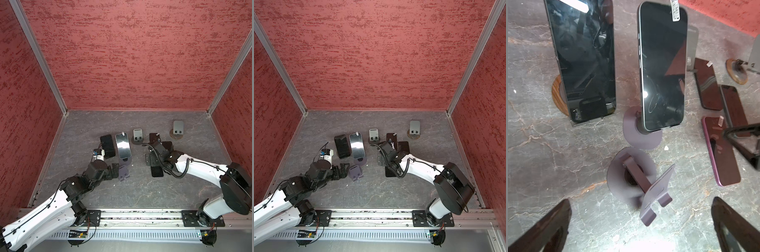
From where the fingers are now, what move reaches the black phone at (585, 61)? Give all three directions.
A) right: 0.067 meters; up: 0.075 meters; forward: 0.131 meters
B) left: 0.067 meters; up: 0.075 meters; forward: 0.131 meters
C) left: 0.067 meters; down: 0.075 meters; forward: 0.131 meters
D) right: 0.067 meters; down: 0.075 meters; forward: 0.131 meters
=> B
